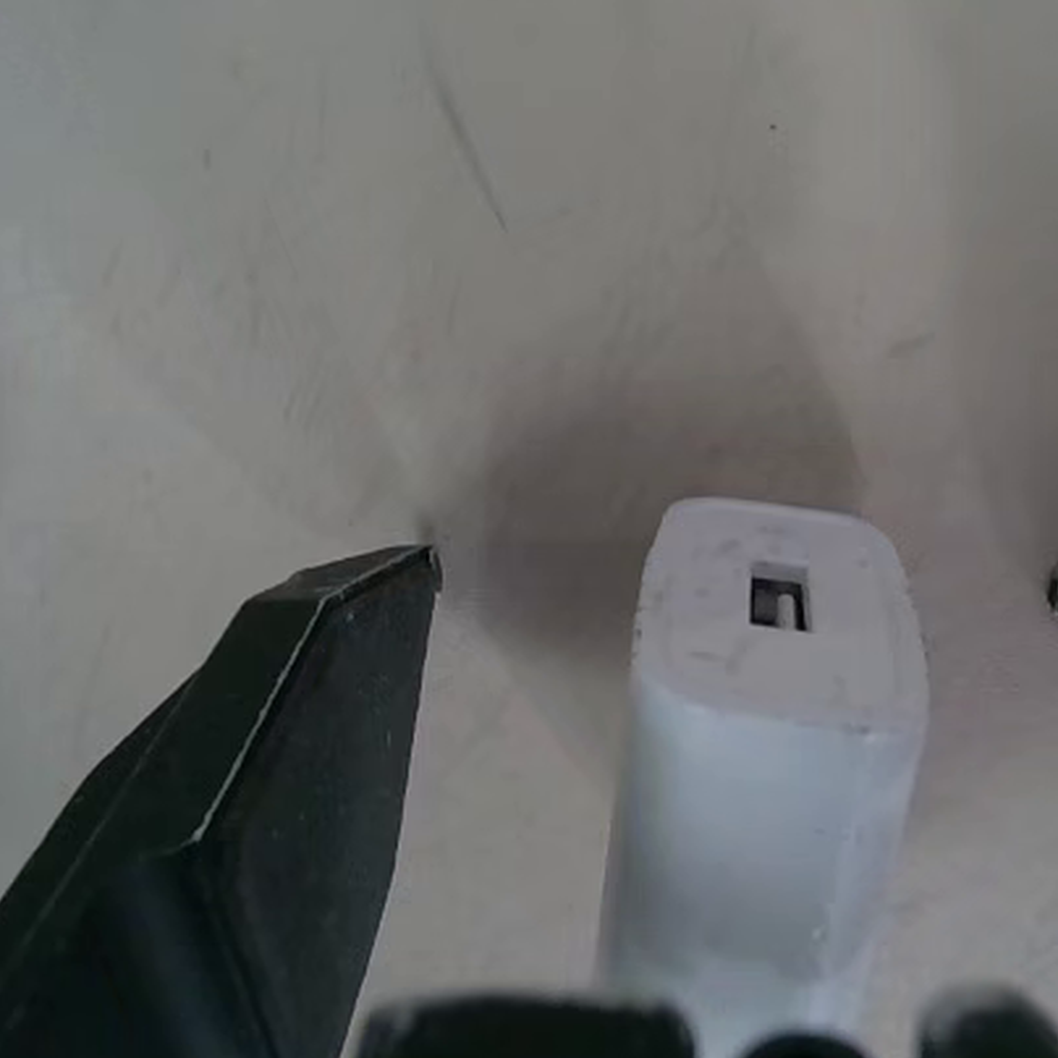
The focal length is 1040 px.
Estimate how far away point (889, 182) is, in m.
0.10
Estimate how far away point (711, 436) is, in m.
0.10
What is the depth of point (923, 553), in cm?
10.7
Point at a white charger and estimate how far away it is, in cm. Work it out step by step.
Location: (779, 669)
Opposite edges: (623, 778), (904, 812)
Size in pixels = √((904 − 623)² + (812 − 778)²) = 283 px
Physical size ≈ 2.1 cm
Distance = focal length × physical size ÷ size in pixels = 1040 × 2.1 ÷ 283 = 7.7 cm
